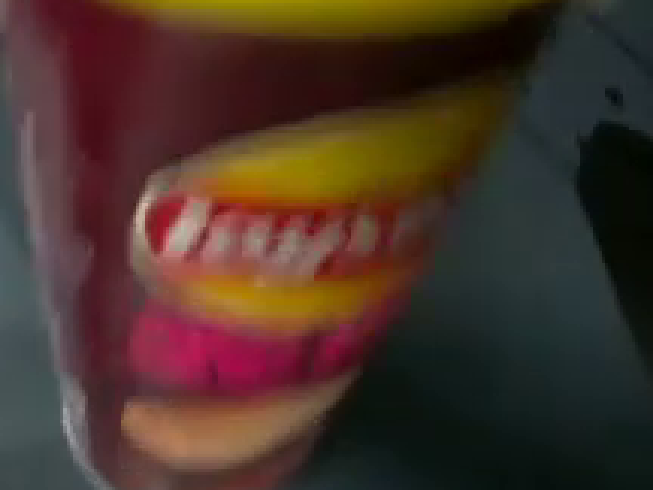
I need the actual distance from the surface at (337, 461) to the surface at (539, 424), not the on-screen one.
~5.4 cm
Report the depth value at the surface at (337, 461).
~26.7 cm
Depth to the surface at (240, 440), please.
~18.5 cm
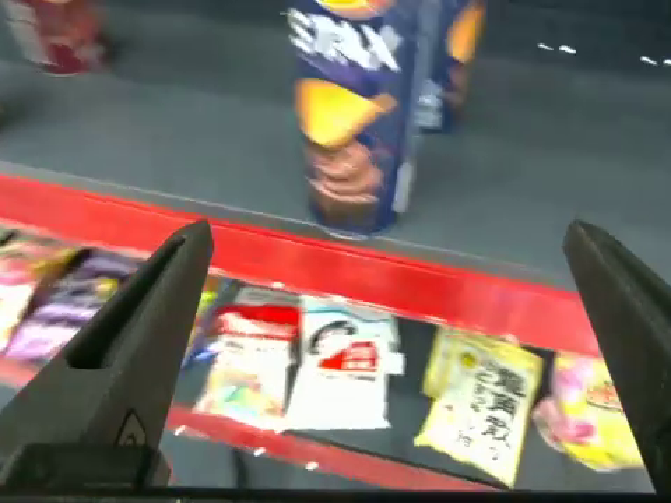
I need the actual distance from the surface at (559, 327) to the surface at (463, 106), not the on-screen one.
~21.4 cm
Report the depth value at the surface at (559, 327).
~28.0 cm
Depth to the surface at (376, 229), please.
~28.4 cm
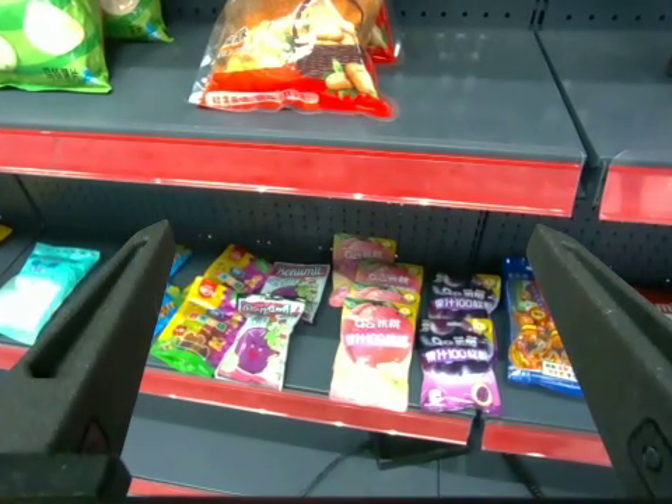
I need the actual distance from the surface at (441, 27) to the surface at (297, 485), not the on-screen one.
~85.0 cm
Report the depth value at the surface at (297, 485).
~91.8 cm
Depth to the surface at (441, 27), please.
~56.9 cm
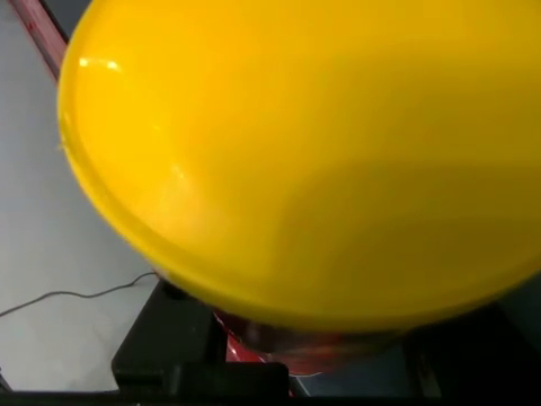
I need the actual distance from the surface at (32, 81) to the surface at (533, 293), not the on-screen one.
~186.3 cm
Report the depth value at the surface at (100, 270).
~132.5 cm
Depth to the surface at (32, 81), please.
~159.1 cm
